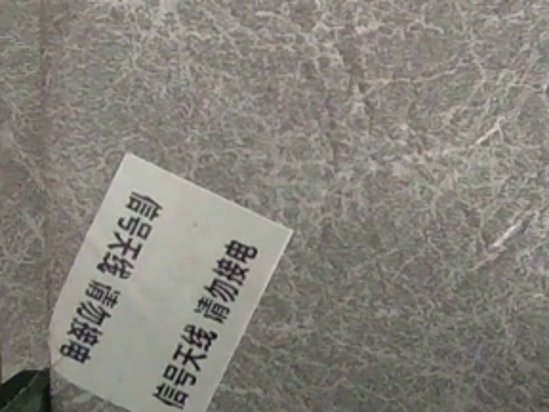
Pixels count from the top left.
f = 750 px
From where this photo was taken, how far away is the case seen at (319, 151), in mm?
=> Somewhere near 83 mm.
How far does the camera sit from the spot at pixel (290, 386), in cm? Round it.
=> The camera is 9 cm from the spot at pixel (290, 386).
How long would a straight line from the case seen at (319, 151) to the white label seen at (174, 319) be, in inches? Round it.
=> 1 in or so.
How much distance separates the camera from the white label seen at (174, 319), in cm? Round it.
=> Maybe 9 cm.
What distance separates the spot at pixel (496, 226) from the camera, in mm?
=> Its depth is about 82 mm.
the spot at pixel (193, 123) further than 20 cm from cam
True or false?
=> false
